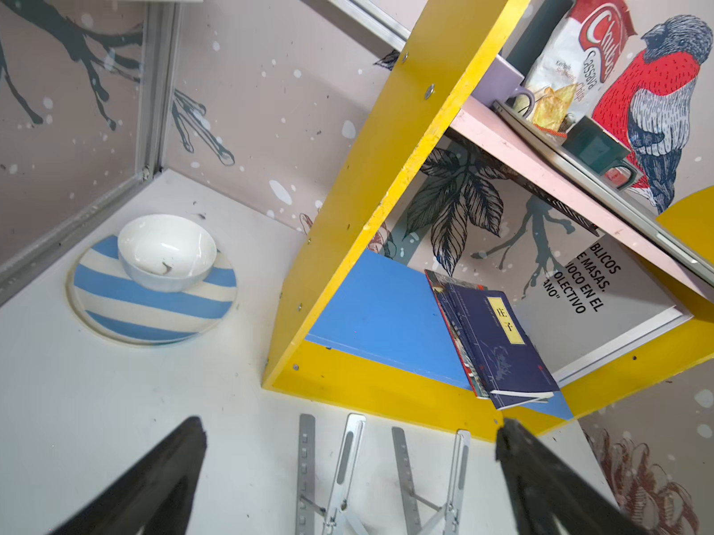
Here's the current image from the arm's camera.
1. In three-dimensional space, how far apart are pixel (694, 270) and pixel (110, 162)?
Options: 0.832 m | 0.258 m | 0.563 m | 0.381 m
0.832 m
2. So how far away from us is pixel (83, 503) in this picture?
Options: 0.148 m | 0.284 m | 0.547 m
0.284 m
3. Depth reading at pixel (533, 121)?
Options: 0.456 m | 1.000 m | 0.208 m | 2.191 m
0.456 m
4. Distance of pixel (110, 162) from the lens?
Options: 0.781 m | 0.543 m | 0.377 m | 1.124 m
0.543 m
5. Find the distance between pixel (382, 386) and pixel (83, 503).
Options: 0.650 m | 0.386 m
0.386 m
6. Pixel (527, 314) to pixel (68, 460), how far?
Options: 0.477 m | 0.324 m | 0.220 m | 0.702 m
0.702 m
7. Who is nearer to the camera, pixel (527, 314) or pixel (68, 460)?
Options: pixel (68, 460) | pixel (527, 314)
pixel (68, 460)
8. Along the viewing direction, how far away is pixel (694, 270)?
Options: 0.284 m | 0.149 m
0.284 m
